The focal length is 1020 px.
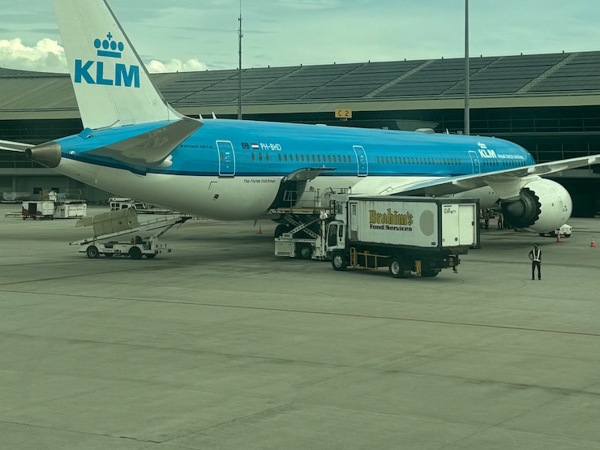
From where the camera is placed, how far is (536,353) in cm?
2155

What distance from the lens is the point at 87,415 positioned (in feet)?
53.9

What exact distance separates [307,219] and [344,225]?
5339mm

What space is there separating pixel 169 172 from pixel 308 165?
829 cm

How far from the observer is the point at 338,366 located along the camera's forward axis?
797 inches

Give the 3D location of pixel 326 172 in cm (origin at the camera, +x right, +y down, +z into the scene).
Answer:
(116, -234, 4506)

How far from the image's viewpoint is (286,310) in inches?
1102

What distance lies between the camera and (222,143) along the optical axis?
4004cm

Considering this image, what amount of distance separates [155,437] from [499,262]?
95.9 ft

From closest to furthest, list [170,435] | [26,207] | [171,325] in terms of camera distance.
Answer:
1. [170,435]
2. [171,325]
3. [26,207]

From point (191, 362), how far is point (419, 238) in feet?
52.5

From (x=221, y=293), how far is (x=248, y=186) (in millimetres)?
10122

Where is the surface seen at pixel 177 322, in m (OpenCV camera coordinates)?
(-3.04, 2.41, 25.77)

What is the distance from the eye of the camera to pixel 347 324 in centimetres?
2546

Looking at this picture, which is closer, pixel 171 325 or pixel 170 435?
pixel 170 435

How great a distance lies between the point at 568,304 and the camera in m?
29.3

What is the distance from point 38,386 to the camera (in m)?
18.5

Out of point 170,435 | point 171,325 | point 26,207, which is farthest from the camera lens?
point 26,207

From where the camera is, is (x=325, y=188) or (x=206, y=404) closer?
(x=206, y=404)

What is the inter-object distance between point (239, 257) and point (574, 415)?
94.8 ft

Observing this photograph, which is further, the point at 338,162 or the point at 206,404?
the point at 338,162

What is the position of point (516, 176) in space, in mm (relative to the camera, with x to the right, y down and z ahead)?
(9633, -2176, 45478)

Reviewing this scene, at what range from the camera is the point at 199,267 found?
3997 centimetres
